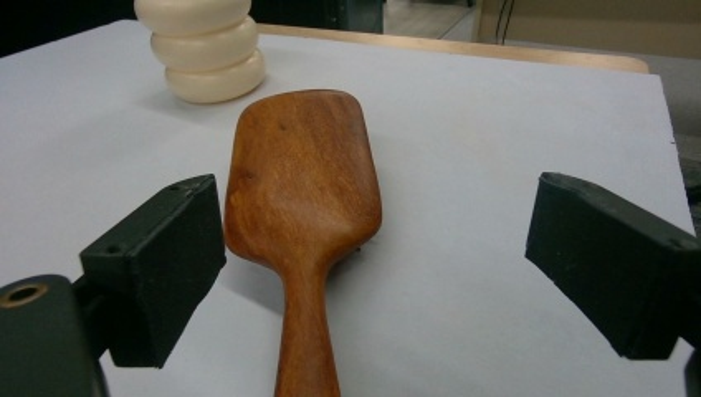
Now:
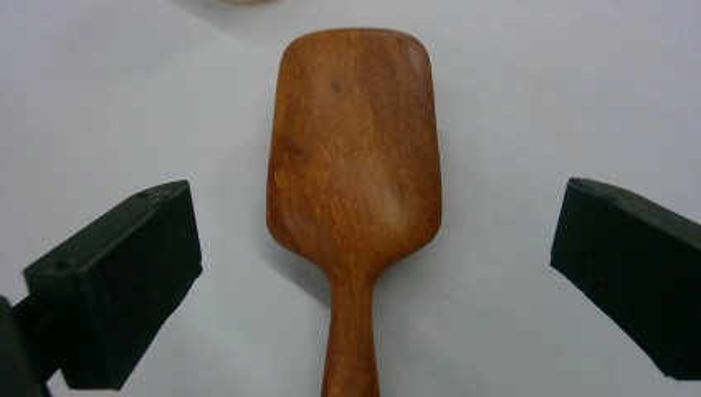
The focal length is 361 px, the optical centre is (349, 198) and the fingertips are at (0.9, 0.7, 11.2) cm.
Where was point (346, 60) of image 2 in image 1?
[290, 109]
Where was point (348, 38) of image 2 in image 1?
[291, 96]
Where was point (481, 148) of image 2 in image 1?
[420, 176]
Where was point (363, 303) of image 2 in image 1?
[314, 288]
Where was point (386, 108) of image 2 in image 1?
[324, 136]
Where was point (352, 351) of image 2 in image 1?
[305, 332]
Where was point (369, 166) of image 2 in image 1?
[312, 176]
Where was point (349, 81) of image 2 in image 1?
[293, 122]
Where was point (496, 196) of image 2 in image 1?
[438, 208]
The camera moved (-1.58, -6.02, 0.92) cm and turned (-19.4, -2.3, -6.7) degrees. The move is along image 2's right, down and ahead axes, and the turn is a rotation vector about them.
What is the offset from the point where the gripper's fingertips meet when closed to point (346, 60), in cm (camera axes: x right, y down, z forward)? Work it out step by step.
Match in image 1: (290, 109)
Lens distortion: small
Without the rotation = (290, 109) rotated by (19.4, 2.3, 6.7) degrees = (317, -44)
Shift in y = -44 - 60 = -104 px
Pixels from centre = -44 - 198 = -242 px
Depth = (focal length * move down - pixels from centre * move ahead) / shift = (361 * (-6.02) - (-242) * 0.92) / (-104) = (-2173.22 - (-222.64)) / (-104) = -1950.58 / (-104) = 18.8 cm
Right of the camera = (x - centre x) * depth / focal length = (346 - 349) * 18.8 / 361 = -0.2 cm
Down from the camera = (y - centre y) * depth / focal length = (60 - 198) * 18.8 / 361 = -7.2 cm
Offset = (right, down, depth) - fingertips = (-0.2, -7.2, 18.8) - (0.9, 0.7, 11.2) = (-1.1, -7.9, 7.6) cm
Would closing now pinch that exact spot? no
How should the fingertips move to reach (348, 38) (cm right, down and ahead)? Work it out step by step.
Match in image 1: (291, 96)
Lens distortion: small
Without the rotation = (291, 96) rotated by (19.4, 2.3, 6.7) degrees = (319, -62)
Shift in y = -62 - 38 = -100 px
Pixels from centre = -62 - 198 = -260 px
Depth = (focal length * move down - pixels from centre * move ahead) / shift = (361 * (-6.02) - (-260) * 0.92) / (-100) = (-2173.22 - (-239.2)) / (-100) = -1934.02 / (-100) = 19.3 cm
Right of the camera = (x - centre x) * depth / focal length = (348 - 349) * 19.3 / 361 = -0.1 cm
Down from the camera = (y - centre y) * depth / focal length = (38 - 198) * 19.3 / 361 = -8.6 cm
Offset = (right, down, depth) - fingertips = (-0.1, -8.6, 19.3) - (0.9, 0.7, 11.2) = (-1.0, -9.3, 8.1) cm
Would closing now pinch that exact spot? no
